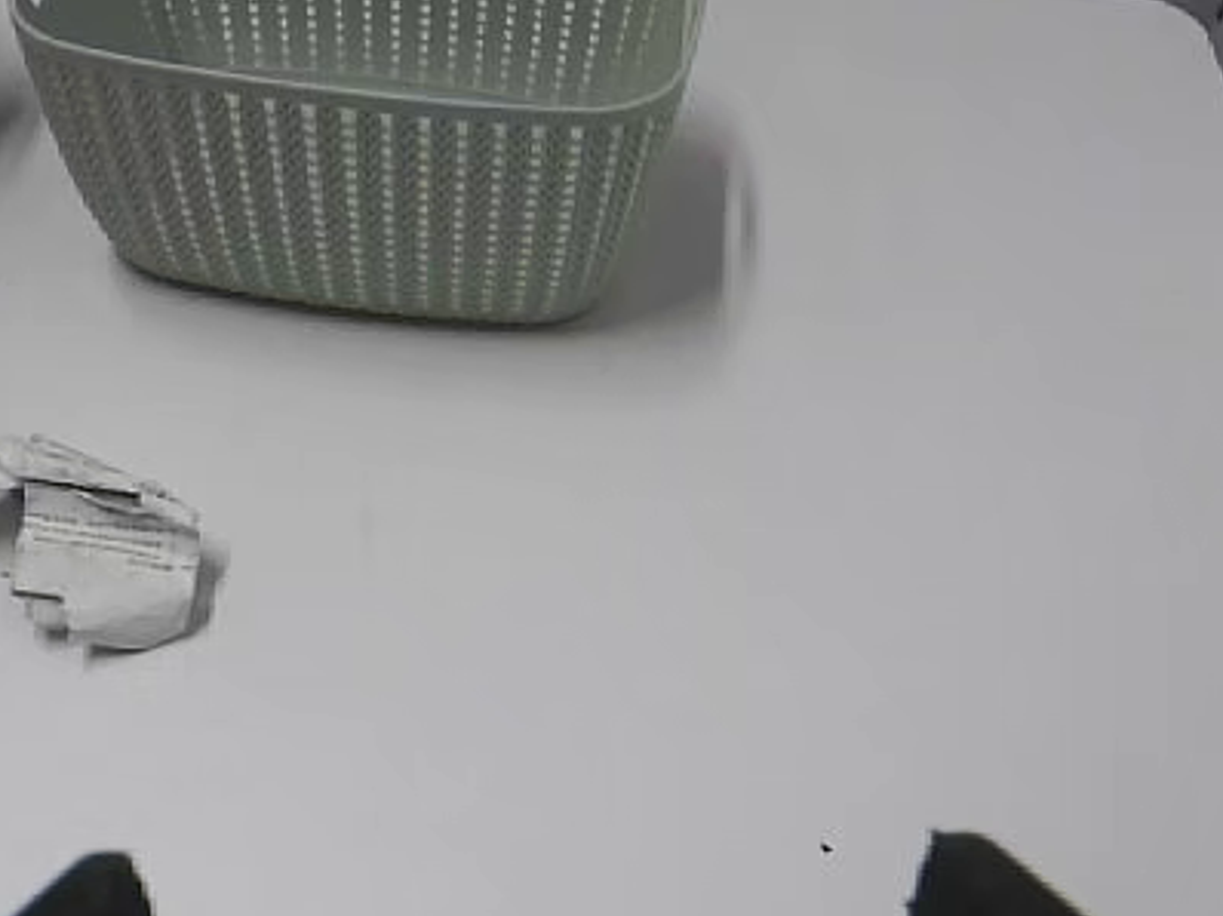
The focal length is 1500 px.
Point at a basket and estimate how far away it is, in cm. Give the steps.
Location: (373, 136)
Edge pixels: (59, 147), (665, 147)
Size in pixels = 665 − 59 = 606 px
Actual size ≈ 18.4 cm
Depth = focal length × actual size / size in pixels = 1500 × 18.4 / 606 = 45.5 cm
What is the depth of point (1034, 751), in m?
0.409
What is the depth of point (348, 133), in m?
0.433
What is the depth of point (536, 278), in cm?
48.0
